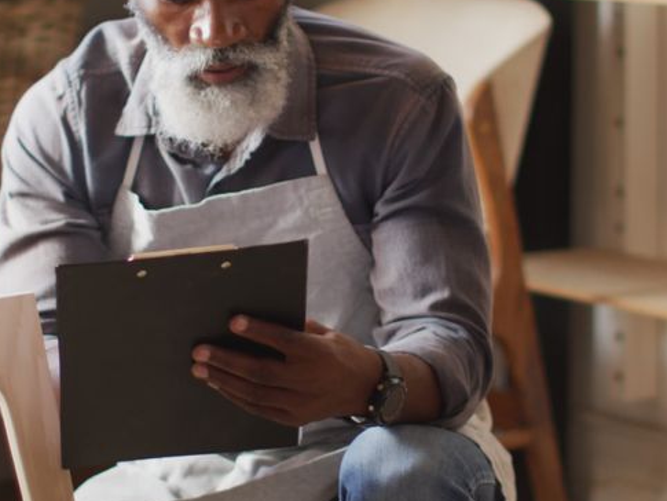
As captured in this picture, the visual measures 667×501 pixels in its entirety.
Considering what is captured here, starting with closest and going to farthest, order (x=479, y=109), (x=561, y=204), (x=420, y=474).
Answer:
(x=420, y=474)
(x=479, y=109)
(x=561, y=204)

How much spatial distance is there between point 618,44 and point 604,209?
288 millimetres

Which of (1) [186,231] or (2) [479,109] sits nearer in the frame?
(1) [186,231]

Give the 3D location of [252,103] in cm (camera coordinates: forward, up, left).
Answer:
(200, 14, 8)

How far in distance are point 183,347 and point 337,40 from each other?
47cm

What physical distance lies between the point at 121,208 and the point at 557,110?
1.52 metres

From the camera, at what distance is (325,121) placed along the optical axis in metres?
2.06

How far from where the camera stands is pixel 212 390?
1.82 metres

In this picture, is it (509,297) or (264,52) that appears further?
(509,297)

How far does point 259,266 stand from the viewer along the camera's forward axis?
1.75 metres

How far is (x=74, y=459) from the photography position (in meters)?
1.81

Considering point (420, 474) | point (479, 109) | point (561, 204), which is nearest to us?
point (420, 474)

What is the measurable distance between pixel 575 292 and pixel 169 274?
5.01ft

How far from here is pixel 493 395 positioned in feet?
10.1

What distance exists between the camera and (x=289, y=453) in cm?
200

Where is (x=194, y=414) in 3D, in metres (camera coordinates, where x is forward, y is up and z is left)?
(1.83, -0.15, 0.12)

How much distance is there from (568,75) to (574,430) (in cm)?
63

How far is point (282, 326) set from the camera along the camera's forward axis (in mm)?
1789

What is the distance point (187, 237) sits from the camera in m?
2.05

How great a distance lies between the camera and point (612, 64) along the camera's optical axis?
3.42 m

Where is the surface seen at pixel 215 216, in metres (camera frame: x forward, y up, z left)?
(2.05, 0.03, 0.12)

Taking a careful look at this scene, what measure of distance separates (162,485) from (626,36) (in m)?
1.62
